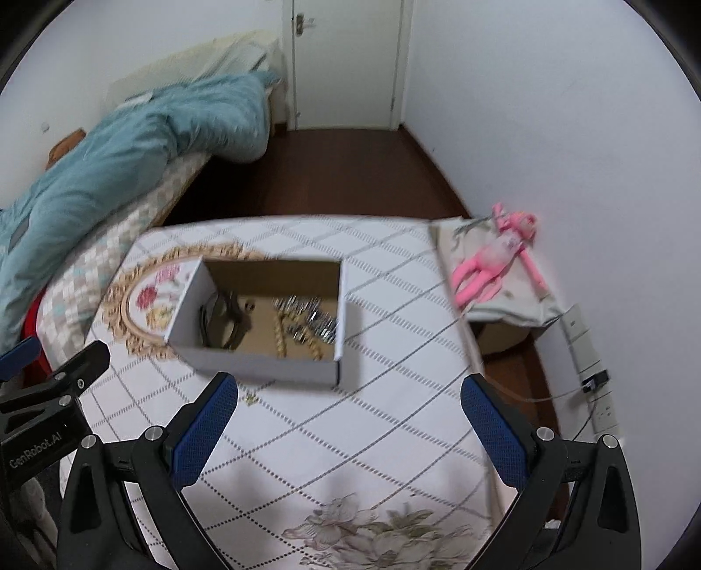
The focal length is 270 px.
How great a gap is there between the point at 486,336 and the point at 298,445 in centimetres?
57.8

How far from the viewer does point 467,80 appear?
0.835 m

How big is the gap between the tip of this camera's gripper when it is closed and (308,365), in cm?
11.2

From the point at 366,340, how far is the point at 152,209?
0.589 metres

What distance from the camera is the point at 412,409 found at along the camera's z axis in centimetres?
26.4

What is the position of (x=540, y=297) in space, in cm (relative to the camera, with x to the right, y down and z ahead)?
(56.2, -0.2, 64.6)

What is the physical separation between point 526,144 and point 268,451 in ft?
3.254

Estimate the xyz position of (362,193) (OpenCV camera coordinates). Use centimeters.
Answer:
(7.2, -52.2, 128.7)

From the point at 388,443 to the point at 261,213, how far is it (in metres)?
1.155

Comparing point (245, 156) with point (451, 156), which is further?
point (451, 156)

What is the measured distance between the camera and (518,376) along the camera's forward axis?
719 mm

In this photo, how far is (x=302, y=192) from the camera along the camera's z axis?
1.275m

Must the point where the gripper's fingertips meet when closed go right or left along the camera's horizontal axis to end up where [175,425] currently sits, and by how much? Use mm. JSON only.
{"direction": "left", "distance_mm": 55}

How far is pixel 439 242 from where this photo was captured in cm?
45.8

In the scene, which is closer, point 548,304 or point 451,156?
point 548,304

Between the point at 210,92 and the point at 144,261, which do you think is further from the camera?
the point at 210,92

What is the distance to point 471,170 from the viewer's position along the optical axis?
101.7 cm

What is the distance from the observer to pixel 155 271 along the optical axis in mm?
365

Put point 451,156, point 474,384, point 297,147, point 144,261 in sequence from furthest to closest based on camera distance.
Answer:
point 297,147 > point 451,156 > point 144,261 > point 474,384

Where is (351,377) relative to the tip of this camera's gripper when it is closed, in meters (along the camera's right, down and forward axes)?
(0.002, 0.050, 0.156)

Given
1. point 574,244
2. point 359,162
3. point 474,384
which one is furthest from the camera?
point 359,162

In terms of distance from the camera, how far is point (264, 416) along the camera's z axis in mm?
253

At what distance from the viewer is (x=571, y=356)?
53.5 centimetres

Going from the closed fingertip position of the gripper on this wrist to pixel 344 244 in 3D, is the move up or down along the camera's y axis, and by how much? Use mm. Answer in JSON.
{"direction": "up", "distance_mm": 119}

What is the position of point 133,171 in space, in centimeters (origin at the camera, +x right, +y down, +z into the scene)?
(-48.4, -28.3, 41.2)

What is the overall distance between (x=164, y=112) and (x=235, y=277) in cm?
61.5

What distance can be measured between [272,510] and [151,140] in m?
0.750
